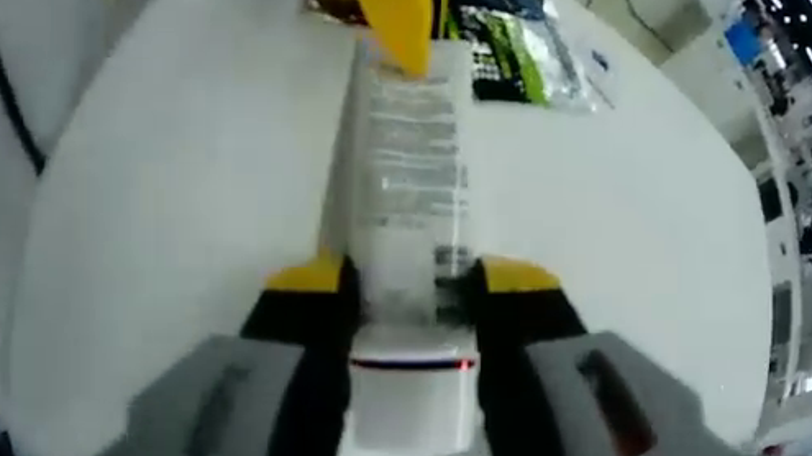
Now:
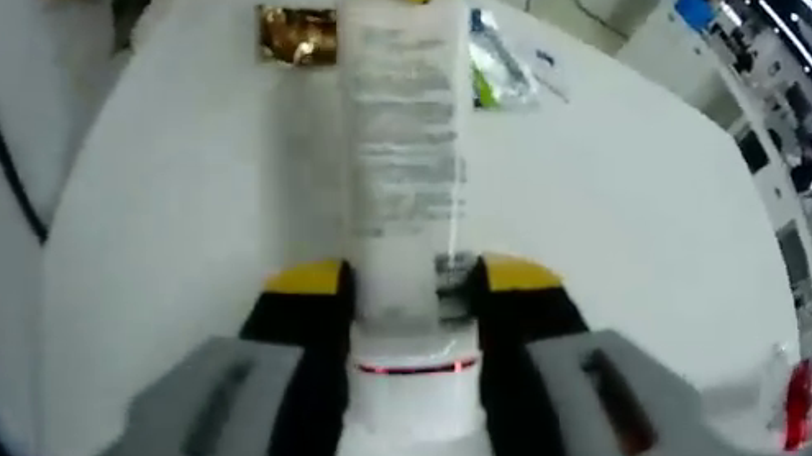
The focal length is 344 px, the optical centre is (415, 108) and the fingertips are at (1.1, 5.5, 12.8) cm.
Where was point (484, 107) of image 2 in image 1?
[532, 102]
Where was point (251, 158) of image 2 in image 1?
[281, 121]
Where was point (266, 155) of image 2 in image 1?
[298, 119]
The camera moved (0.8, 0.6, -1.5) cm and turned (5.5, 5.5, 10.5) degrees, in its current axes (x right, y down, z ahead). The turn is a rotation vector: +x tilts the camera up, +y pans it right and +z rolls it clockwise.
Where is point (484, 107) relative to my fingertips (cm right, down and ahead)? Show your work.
Same point in image 1: (532, 102)
Lens distortion: too large to triangulate
Depth by eye: about 24.2 cm
Right of the camera = (x - centre x) * depth / focal length = (484 - 415) * 24.2 / 344 = 4.9 cm
Down from the camera = (y - centre y) * depth / focal length = (107 - 108) * 24.2 / 344 = -0.1 cm
From the fingertips = (right, down, depth) - fingertips = (4.9, -0.1, 24.2) - (1.1, 5.5, 12.8) = (3.8, -5.6, 11.4) cm
Between the fingers? no
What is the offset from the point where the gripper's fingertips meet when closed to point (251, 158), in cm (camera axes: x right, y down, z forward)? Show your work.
Same point in image 1: (281, 121)
Lens distortion: too large to triangulate
Depth by eye: about 14.9 cm
Right of the camera: about -7.8 cm
Down from the camera: about 2.4 cm
From the fingertips = (right, down, depth) - fingertips = (-7.8, 2.4, 14.9) - (1.1, 5.5, 12.8) = (-8.9, -3.1, 2.1) cm
Between the fingers? no
